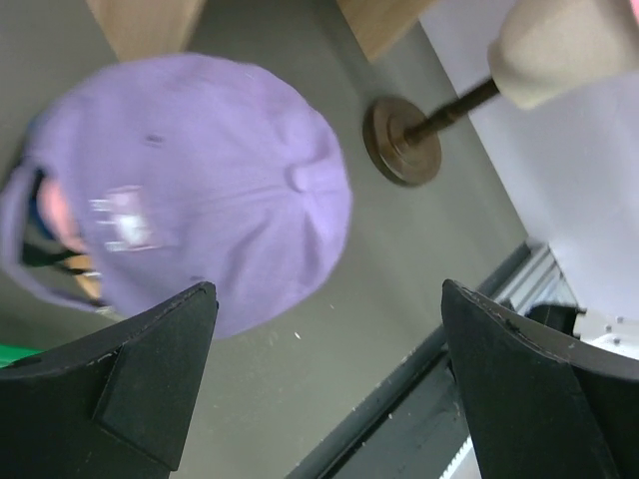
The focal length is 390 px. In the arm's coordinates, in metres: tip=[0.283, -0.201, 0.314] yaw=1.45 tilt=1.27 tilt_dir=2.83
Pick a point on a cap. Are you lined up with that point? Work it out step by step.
Cap: pixel (198, 170)
Spot straight below the gripper: (247, 318)
Gap right in the image ≈ -0.046 m
Gap up in the image ≈ 0.060 m
Image right, in the arm's axes = (cos(yaw), sin(yaw)) = (cos(1.45), sin(1.45)) = (0.121, 0.993)
Image up, in the arm's axes = (-sin(yaw), cos(yaw)) = (-0.993, 0.121)
Move = gap right × image right + gap up × image up = -0.046 × (0.121, 0.993) + 0.060 × (-0.993, 0.121) = (-0.065, -0.038) m
Target = tip + move = (0.283, -0.201) + (-0.065, -0.038) = (0.218, -0.239) m
Length of the move = √((-0.065)² + (-0.038)²) = 0.075 m
Lined up (within 0.02 m)? 0.075 ≥ 0.02, so no
